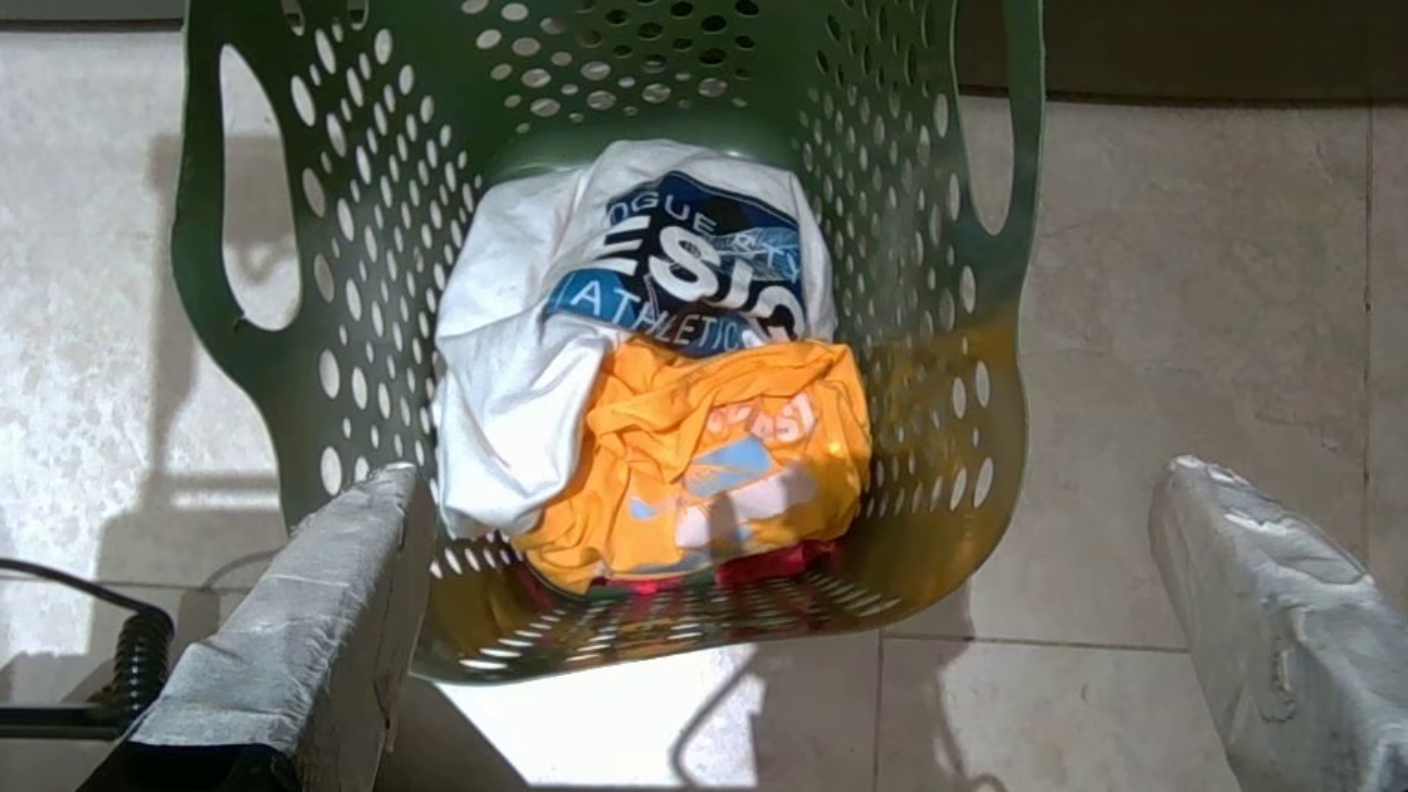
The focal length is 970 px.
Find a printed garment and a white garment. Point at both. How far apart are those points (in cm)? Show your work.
Printed garment: pixel (721, 478), depth ~ 51.2 cm
White garment: pixel (655, 243), depth ~ 48.8 cm
Offset in the image plane ~ 12.2 cm
Depth offset = 51.2 - 48.8 = 2.4 cm
Total distance = sqrt(offset in the image plane**2 + depth offset**2) = sqrt(12.2**2 + 2.4**2) = 12.4 cm
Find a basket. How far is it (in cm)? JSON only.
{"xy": [455, 90], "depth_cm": 55.6}
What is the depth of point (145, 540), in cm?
64.9
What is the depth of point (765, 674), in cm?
64.9
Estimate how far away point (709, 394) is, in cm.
50.7
